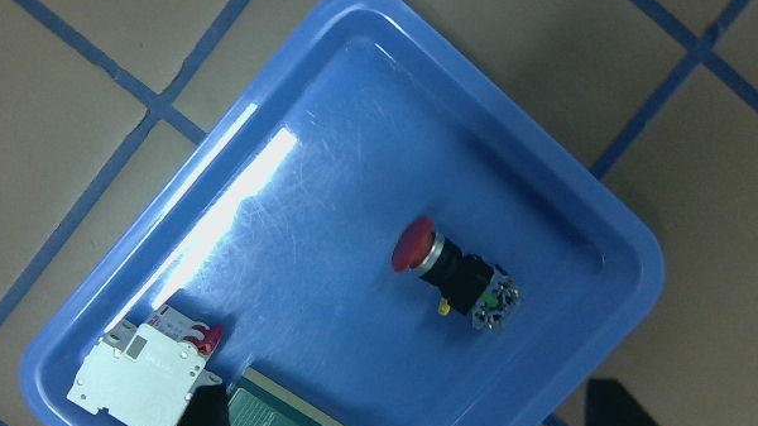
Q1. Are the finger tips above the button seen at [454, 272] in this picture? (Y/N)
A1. N

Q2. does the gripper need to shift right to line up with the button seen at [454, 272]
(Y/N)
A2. Y

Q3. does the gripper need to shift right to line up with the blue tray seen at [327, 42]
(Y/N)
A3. N

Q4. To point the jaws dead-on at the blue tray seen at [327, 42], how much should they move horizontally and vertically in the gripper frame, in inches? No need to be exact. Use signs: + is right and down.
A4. [-1, -5]

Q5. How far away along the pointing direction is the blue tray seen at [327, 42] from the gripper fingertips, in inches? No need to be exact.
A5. 8

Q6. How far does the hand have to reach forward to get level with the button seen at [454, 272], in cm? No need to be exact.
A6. 19

